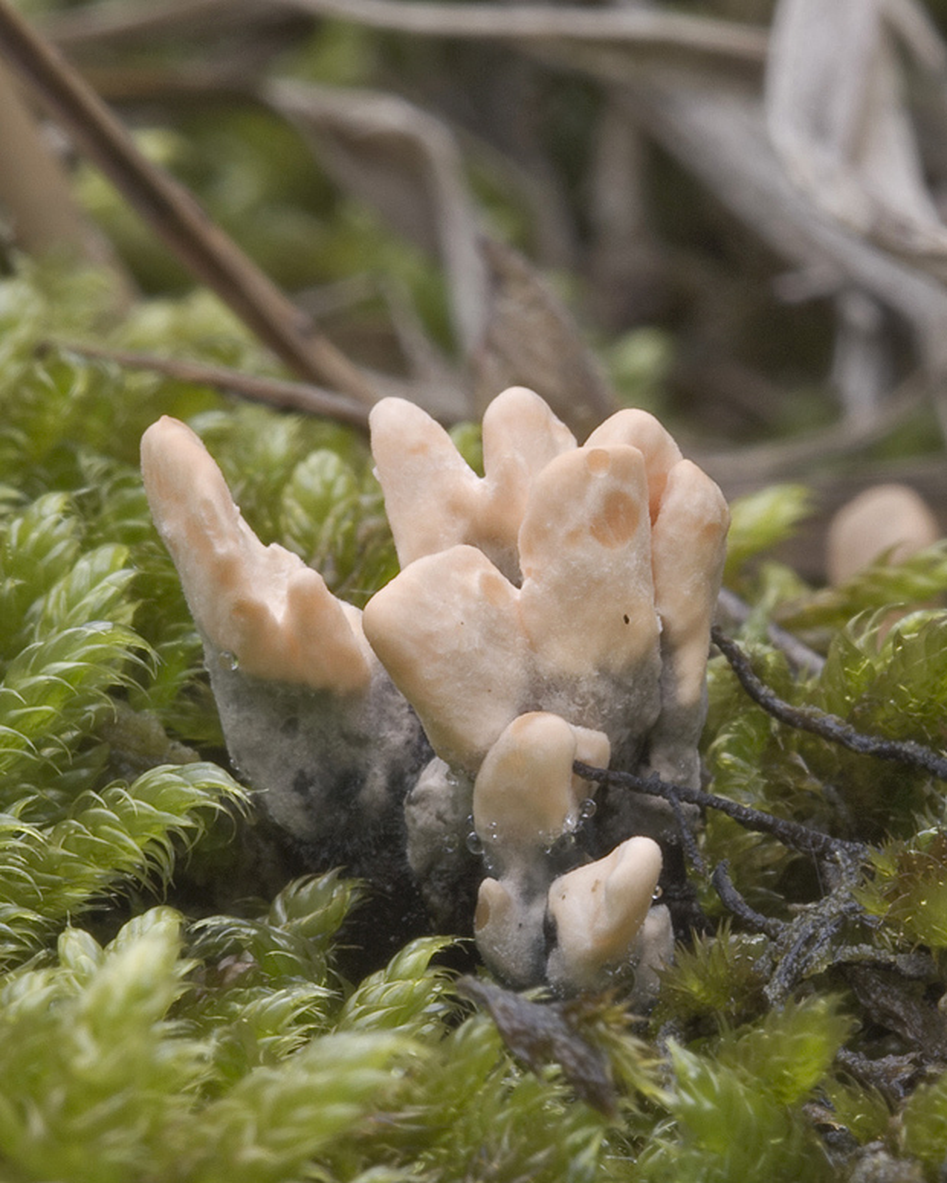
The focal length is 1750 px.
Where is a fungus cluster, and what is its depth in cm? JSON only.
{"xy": [477, 676], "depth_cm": 5.4}
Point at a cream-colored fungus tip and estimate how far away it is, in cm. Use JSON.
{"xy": [246, 576], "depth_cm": 5.5}
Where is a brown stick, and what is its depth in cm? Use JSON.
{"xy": [229, 383], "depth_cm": 8.0}
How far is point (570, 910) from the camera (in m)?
0.054
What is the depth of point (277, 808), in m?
0.058
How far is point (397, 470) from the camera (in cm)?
5.8
